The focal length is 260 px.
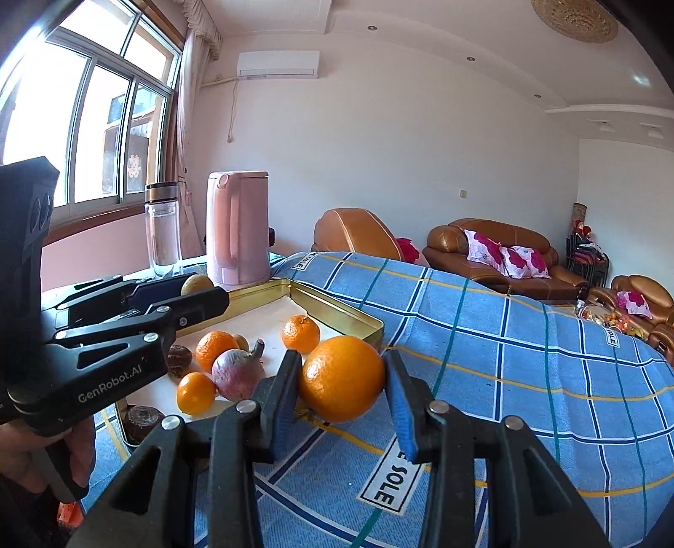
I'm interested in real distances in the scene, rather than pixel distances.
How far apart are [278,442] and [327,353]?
0.043 m

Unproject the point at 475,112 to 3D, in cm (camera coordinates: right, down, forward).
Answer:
(159.0, -208.7, 218.9)

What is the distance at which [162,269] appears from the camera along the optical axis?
0.369m

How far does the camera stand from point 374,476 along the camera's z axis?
0.525ft

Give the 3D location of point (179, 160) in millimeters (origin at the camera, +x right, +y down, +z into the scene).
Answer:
(-1407, -1135, 1737)

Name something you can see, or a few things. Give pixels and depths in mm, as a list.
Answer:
- orange (341, 378): 97 mm

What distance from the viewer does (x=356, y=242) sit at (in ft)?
4.372

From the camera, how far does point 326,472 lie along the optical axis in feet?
0.532

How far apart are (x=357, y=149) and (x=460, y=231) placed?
132.8 centimetres

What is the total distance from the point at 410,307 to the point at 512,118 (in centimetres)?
360.1

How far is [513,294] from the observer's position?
1930mm

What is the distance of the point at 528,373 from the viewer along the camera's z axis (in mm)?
266

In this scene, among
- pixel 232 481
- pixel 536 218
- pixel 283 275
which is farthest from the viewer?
pixel 536 218

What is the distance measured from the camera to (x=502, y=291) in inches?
76.19

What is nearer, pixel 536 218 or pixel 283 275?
pixel 283 275

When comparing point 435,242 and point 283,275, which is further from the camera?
point 435,242

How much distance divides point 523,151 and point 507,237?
51.70 inches

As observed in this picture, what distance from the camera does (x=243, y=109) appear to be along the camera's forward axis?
1952 mm
